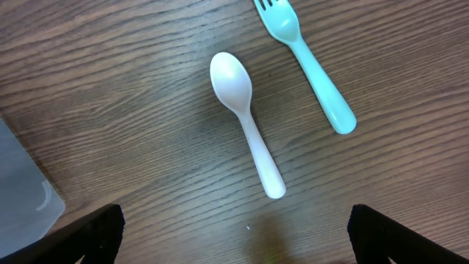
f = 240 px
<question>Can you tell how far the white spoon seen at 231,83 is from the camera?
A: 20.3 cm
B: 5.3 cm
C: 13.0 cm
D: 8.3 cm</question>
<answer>A</answer>
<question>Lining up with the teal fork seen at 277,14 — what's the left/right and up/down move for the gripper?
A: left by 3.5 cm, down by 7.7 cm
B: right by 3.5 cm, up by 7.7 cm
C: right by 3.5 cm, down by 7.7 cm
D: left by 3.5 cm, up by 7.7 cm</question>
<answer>B</answer>
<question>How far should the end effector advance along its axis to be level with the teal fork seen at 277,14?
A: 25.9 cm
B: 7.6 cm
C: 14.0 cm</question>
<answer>C</answer>
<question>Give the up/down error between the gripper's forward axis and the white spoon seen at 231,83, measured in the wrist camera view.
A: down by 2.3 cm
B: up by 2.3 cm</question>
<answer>B</answer>
